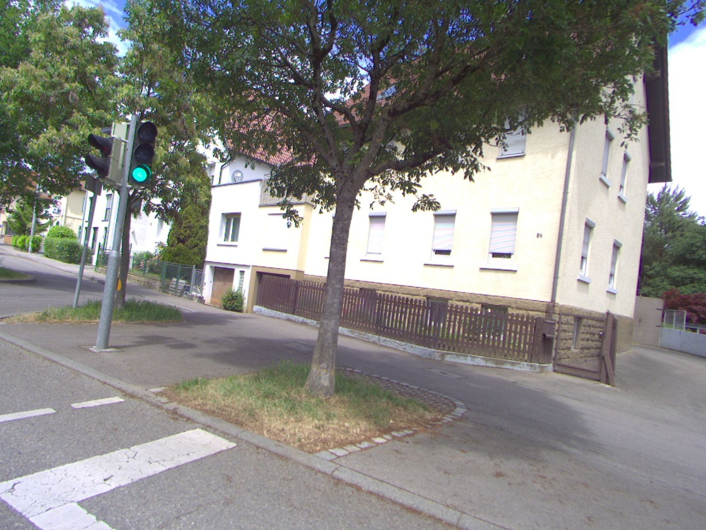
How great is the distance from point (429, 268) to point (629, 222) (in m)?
7.96

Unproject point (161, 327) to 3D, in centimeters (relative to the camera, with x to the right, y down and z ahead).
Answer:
(-407, 127, 900)

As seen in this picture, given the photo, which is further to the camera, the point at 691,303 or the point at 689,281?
the point at 689,281

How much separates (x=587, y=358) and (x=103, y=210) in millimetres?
38132

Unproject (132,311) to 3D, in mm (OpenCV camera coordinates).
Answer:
(-5046, 1010, 9696)

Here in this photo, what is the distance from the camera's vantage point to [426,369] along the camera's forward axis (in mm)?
9183

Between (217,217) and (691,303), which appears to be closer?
(217,217)

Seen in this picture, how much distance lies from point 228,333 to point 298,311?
4.60 metres

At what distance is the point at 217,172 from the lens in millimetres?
24211

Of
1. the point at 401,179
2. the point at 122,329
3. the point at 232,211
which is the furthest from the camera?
the point at 232,211

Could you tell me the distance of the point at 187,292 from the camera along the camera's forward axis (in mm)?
20905

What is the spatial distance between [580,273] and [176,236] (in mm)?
18378

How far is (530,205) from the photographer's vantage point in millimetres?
12419

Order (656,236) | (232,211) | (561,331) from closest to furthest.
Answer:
(561,331) → (232,211) → (656,236)

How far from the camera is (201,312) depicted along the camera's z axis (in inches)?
551

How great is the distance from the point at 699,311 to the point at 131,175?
110 ft

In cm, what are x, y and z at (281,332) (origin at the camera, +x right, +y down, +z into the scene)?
(-187, 169, 1125)

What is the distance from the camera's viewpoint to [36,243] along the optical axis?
135 ft

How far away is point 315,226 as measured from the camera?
1825 cm

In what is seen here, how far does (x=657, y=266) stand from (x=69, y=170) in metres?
41.2

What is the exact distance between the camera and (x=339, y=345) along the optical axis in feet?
17.9

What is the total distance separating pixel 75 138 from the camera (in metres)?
7.40

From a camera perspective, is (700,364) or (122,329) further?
(700,364)
